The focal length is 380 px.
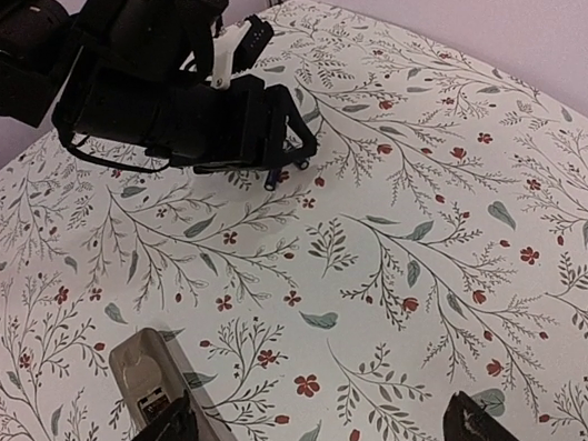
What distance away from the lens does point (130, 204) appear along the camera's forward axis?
38.0 cm

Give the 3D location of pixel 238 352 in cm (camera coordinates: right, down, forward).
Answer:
(-4.1, 9.6, 26.3)

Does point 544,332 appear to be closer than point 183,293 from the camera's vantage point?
Yes

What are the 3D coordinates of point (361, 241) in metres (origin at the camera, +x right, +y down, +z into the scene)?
(0.055, 0.017, 0.302)

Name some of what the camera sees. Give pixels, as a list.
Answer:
- remote control (168, 397)

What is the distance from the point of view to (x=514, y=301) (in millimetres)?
244

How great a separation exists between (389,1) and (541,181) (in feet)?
1.238

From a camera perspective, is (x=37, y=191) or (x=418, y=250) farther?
(x=37, y=191)

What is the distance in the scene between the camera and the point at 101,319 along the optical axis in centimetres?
29.9

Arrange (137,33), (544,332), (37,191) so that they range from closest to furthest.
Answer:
1. (137,33)
2. (544,332)
3. (37,191)

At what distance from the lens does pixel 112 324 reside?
0.966 ft

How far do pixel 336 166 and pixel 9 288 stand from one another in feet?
1.263

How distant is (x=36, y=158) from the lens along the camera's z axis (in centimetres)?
49.0

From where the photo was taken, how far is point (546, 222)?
0.277m

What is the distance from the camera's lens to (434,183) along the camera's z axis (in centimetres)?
32.4

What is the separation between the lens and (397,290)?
271 millimetres

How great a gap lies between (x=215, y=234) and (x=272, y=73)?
0.860 feet

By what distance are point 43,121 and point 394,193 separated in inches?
23.06
